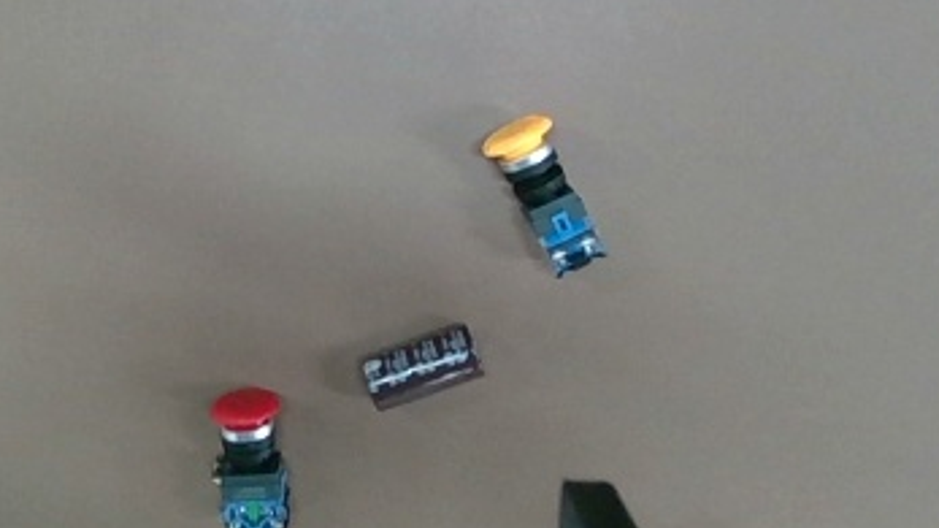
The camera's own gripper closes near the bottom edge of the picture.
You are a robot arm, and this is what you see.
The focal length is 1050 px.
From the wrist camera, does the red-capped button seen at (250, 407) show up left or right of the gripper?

Relative to my fingers, the red-capped button seen at (250, 407) is on my left.

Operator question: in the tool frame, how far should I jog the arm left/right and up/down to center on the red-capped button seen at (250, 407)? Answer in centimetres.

The sideways and vertical offset from the gripper's axis to the red-capped button seen at (250, 407) is 3.0 centimetres left and 13.9 centimetres down.

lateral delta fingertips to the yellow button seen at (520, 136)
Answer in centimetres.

The horizontal offset in the image from the tool tip to the yellow button seen at (520, 136) is 11.0 centimetres right.

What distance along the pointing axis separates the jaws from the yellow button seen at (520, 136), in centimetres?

The remaining forward travel before the fingers are even with the yellow button seen at (520, 136) is 37.2 centimetres.

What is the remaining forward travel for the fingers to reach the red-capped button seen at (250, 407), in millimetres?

In the gripper's forward direction, the gap from the tips to the red-capped button seen at (250, 407) measures 392 millimetres.

